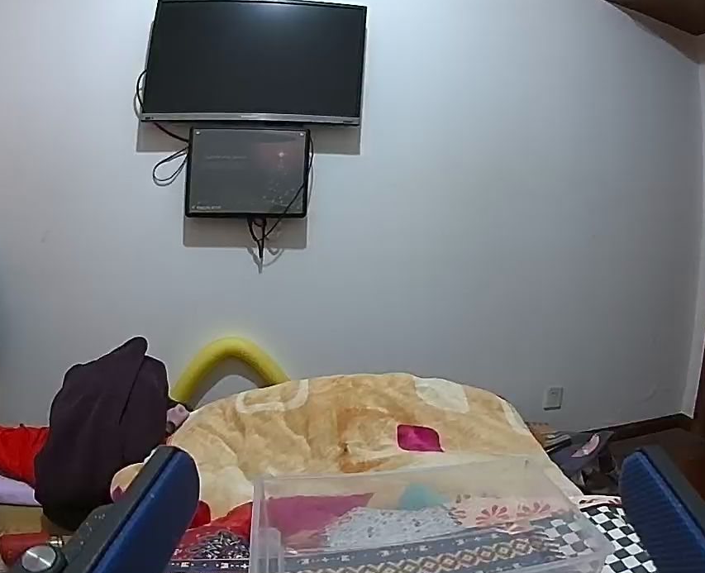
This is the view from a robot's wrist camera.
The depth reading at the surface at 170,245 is 1.61 meters.
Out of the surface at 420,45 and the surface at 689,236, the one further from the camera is the surface at 689,236.
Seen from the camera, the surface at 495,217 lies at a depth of 1.81 meters.
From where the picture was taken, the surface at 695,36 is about 1.91 meters away.
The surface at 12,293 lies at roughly 1.51 meters from the camera.
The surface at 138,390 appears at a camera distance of 0.96 meters.
